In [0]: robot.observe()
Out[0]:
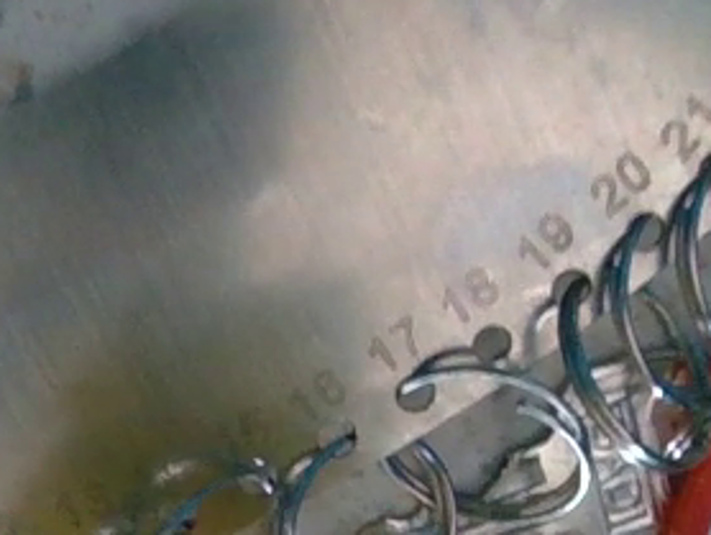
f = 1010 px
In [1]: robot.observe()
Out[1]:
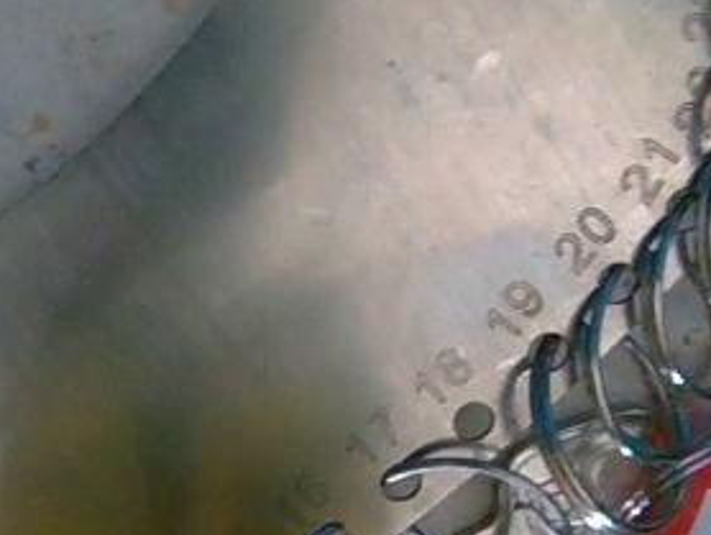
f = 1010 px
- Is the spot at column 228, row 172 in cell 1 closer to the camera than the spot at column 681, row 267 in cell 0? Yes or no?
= yes
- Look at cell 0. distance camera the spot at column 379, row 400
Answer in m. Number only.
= 0.114
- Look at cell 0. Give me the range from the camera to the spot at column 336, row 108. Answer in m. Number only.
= 0.106
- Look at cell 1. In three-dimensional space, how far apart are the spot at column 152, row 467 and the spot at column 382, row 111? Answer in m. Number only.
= 0.043
